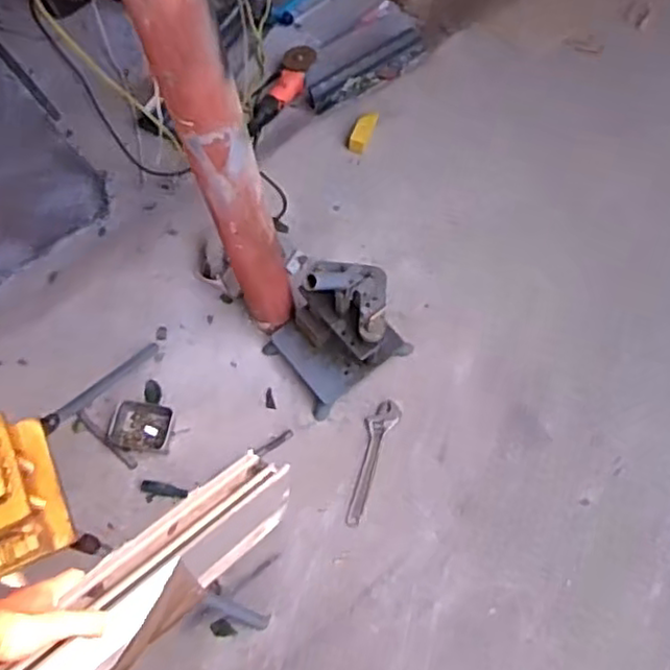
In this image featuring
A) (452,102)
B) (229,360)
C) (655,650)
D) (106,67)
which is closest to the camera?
(655,650)

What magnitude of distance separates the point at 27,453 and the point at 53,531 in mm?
146

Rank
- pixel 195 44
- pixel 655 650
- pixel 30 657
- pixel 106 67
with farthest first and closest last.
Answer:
pixel 106 67 > pixel 655 650 > pixel 195 44 > pixel 30 657

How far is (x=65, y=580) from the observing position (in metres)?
0.779

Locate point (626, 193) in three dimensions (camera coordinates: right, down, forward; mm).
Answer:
(804, -390, 1975)

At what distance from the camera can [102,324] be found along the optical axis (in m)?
1.867

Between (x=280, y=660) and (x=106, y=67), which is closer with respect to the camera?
(x=280, y=660)

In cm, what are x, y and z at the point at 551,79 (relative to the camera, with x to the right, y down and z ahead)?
(62.2, -73.3, 205.7)

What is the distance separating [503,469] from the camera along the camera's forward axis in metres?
1.640

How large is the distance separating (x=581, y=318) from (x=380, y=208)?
613mm

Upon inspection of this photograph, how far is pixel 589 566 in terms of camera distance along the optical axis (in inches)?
61.32

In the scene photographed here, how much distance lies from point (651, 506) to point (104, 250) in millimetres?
1545

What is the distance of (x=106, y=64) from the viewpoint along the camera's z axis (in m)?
2.383

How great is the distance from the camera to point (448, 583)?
5.105 feet

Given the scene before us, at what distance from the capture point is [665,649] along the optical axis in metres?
1.479

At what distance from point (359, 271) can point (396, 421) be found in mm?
405

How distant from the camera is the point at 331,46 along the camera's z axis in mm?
2268

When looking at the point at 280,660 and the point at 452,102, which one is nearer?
the point at 280,660

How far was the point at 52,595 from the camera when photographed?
749 mm

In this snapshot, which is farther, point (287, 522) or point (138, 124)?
point (138, 124)

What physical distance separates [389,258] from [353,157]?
1.097 feet

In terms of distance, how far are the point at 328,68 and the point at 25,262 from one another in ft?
3.482

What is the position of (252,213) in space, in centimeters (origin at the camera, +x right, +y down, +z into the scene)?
(-15.3, -22.5, 132.4)
